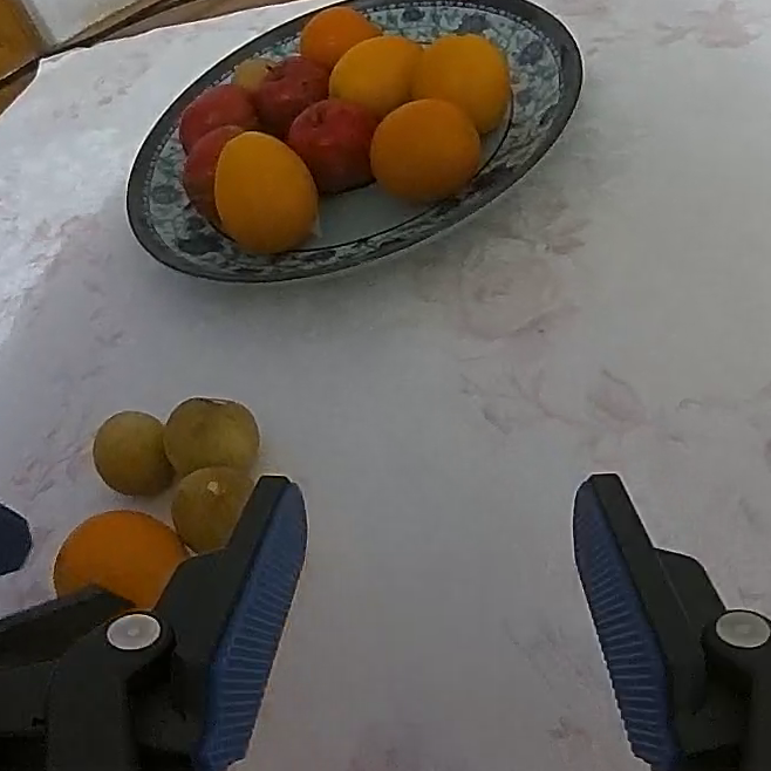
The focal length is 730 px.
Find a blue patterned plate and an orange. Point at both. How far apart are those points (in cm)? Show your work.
Blue patterned plate: at (360, 226), depth ~ 22.9 cm
Orange: at (425, 152), depth ~ 20.9 cm
Difference across the image ~ 2.9 cm
Depth difference = 22.9 - 20.9 = 2.0 cm
Total distance = sqrt(difference across the image**2 + depth difference**2) = sqrt(2.9**2 + 2.0**2) = 3.5 cm
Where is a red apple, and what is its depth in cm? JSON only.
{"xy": [334, 131], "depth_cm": 22.4}
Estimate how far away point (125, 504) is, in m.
0.189
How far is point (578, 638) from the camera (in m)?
0.141
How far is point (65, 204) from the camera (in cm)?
30.0
